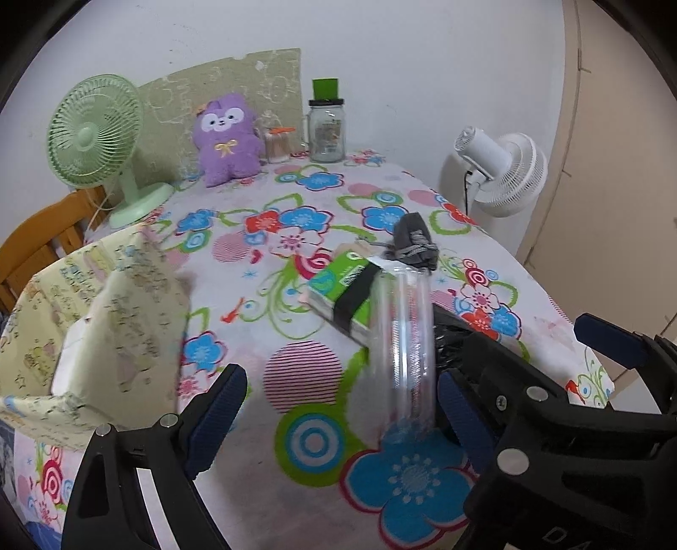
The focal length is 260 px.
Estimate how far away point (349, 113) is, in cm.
54.9
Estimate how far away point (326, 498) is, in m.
0.12
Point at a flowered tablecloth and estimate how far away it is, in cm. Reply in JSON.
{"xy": [297, 477], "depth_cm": 12.9}
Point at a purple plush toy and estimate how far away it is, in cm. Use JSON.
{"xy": [226, 138], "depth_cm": 40.8}
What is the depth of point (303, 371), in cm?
18.2
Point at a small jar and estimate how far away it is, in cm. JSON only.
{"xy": [277, 144], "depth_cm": 48.7}
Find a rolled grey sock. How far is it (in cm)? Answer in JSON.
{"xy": [414, 241], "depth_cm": 22.0}
